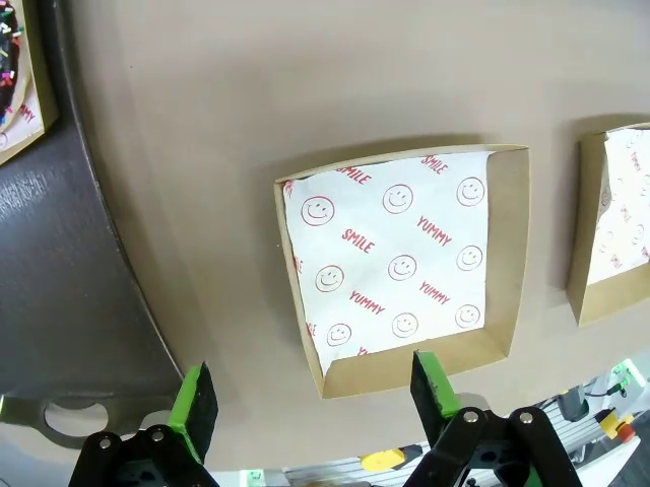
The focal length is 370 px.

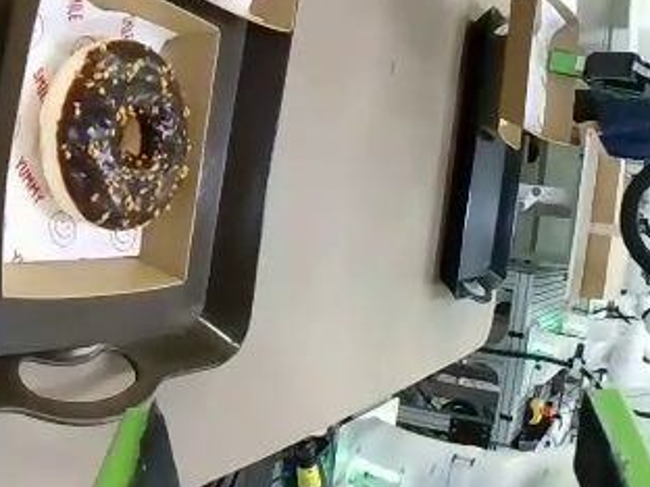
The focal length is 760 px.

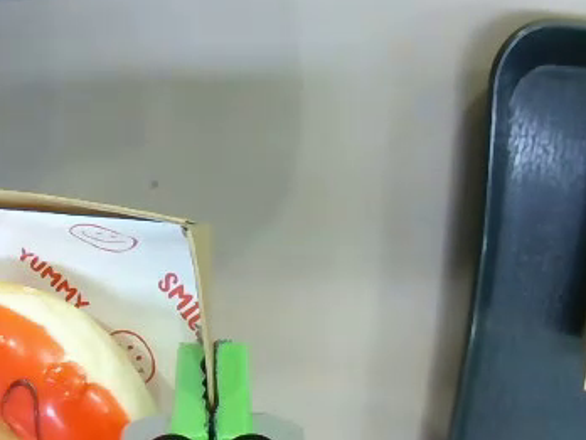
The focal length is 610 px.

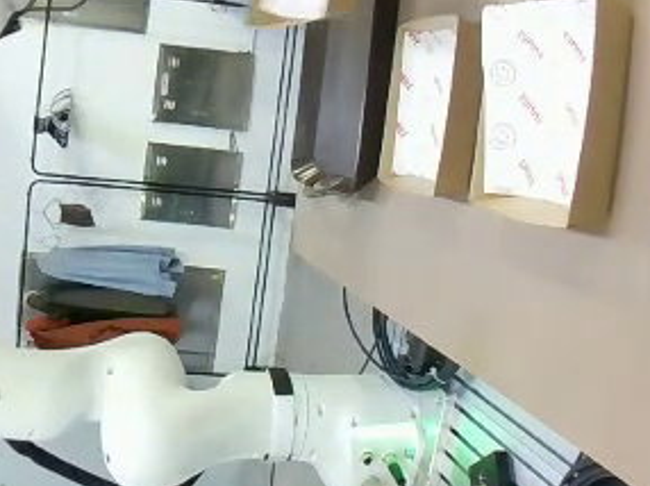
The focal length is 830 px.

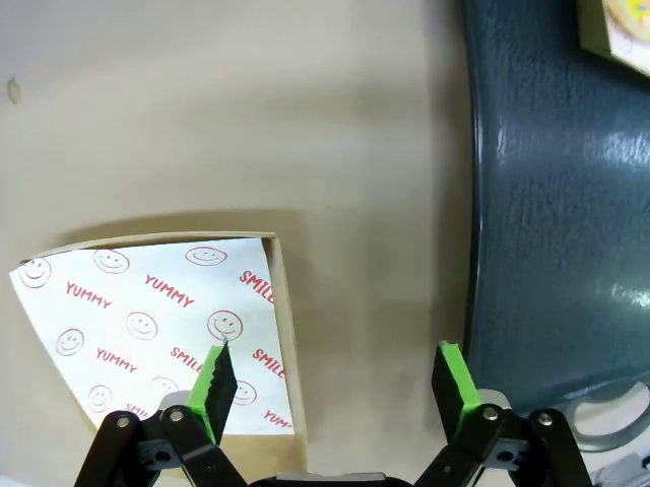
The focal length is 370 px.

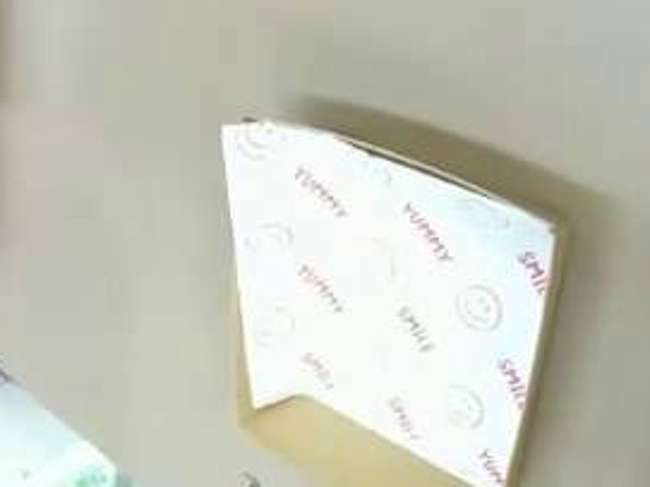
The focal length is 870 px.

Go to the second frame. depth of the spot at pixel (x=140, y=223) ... 37.7 cm
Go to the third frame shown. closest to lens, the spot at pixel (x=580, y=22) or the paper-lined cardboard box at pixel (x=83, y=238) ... the paper-lined cardboard box at pixel (x=83, y=238)
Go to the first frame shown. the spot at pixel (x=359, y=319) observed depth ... 24.1 cm
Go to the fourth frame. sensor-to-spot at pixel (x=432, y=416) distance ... 96.1 cm
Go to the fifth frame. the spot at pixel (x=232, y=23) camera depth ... 12.8 cm
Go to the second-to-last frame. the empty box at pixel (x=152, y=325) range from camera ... 17.0 cm
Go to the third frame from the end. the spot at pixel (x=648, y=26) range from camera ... 42.5 cm
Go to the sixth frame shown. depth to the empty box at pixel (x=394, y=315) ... 32.9 cm
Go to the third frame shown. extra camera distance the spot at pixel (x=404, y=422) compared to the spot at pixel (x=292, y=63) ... 5.0 cm
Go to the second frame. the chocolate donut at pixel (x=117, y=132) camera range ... 34.5 cm
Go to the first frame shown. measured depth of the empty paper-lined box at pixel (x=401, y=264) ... 22.5 cm
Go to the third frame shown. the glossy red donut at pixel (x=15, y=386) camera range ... 13.1 cm
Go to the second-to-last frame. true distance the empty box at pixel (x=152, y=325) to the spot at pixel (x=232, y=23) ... 14.7 cm
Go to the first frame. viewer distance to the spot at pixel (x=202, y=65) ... 17.0 cm
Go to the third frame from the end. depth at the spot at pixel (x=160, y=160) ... 423.4 cm
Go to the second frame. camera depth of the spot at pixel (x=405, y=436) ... 119.9 cm
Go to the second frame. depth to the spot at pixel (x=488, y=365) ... 276.0 cm
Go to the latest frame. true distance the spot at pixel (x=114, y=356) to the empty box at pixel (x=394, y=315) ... 21.6 cm
